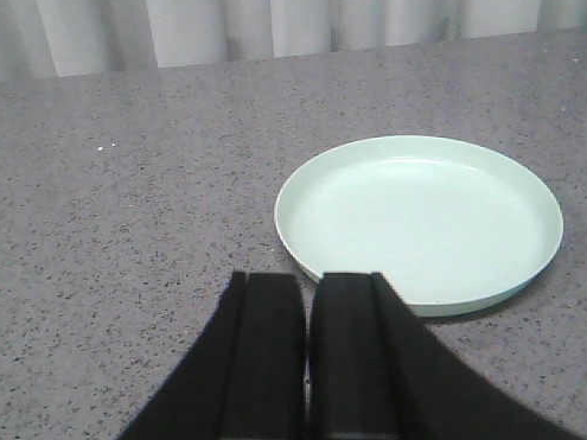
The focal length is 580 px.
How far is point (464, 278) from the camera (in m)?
0.352
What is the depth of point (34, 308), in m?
0.355
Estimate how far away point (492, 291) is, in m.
0.342
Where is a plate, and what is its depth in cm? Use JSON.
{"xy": [458, 224], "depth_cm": 39.8}
